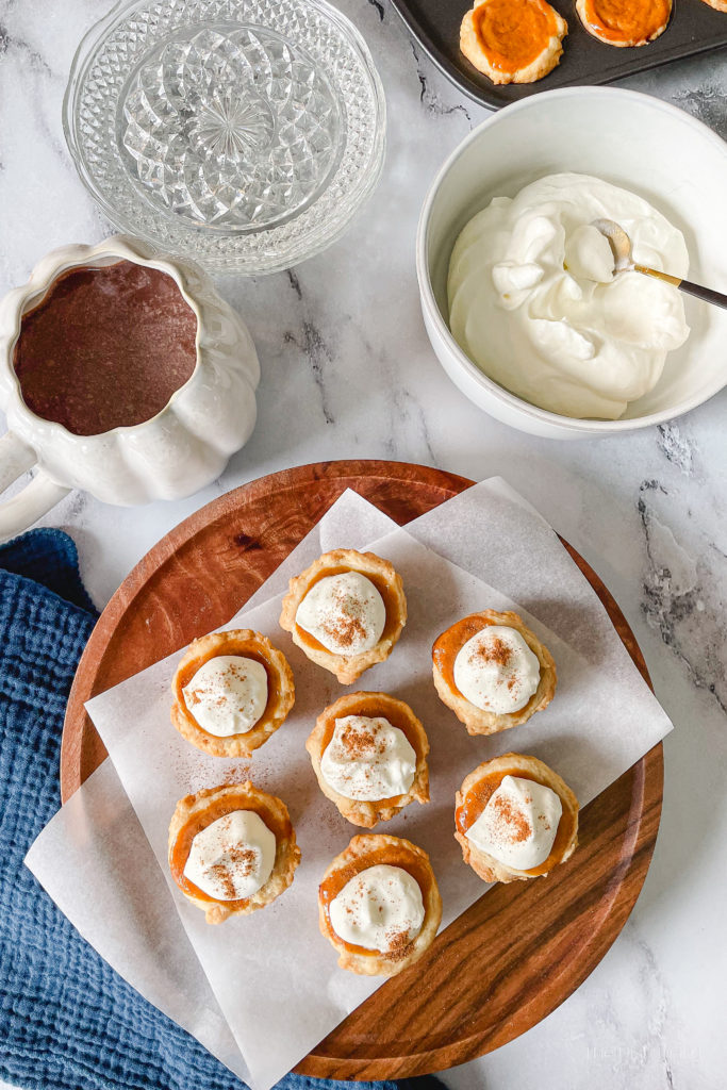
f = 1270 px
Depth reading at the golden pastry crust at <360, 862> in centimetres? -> About 54.2 cm
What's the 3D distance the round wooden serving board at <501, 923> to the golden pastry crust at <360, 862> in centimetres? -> About 7.0 cm
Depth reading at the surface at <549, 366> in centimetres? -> About 54.9 cm
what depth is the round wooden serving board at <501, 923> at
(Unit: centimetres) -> About 55.5 cm
